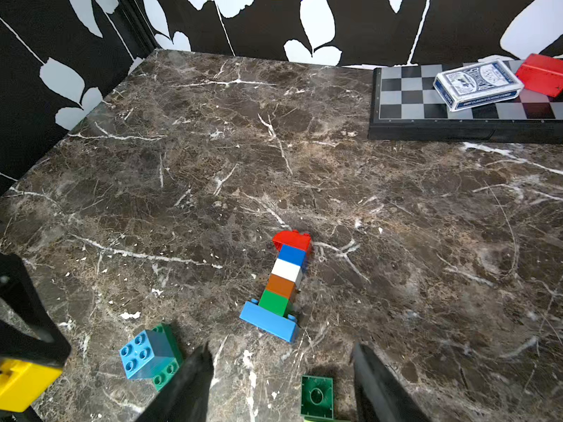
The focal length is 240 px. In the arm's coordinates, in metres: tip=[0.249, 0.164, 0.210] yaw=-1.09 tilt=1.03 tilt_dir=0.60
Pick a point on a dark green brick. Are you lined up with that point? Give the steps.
Dark green brick: at (316, 397)
Going straight down, the gripper lands at: (313, 369)
Offset right in the picture ≈ 0.003 m
Offset up in the picture ≈ -0.023 m
Picture right, in the arm's axes = (cos(yaw), sin(yaw)) = (cos(-1.09), sin(-1.09)) = (0.462, -0.887)
Picture up, in the arm's axes = (-sin(yaw), cos(yaw)) = (0.887, 0.462)
Move = offset right · picture right + offset up · picture up = 0.003 · (0.462, -0.887) + (-0.023) · (0.887, 0.462) = (-0.019, -0.013) m
Goal = tip + move = (0.249, 0.164) + (-0.019, -0.013) = (0.230, 0.151) m
Length of the move = √((-0.019)² + (-0.013)²) = 0.023 m
Lined up (within 0.02 m)? 0.023 ≥ 0.02, so no
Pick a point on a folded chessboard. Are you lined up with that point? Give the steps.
Folded chessboard: at (405, 99)
Going straight down, the gripper lands at: (313, 369)
Offset right in the picture ≈ 0.175 m
Offset up in the picture ≈ 0.354 m
Picture right, in the arm's axes = (cos(yaw), sin(yaw)) = (cos(-1.09), sin(-1.09)) = (0.462, -0.887)
Picture up, in the arm's axes = (-sin(yaw), cos(yaw)) = (0.887, 0.462)
Move = offset right · picture right + offset up · picture up = 0.175 · (0.462, -0.887) + 0.354 · (0.887, 0.462) = (0.395, 0.008) m
Goal = tip + move = (0.249, 0.164) + (0.395, 0.008) = (0.644, 0.172) m
Length of the move = √(0.395² + 0.008²) = 0.395 m
Lined up (within 0.02 m)? 0.395 ≥ 0.02, so no
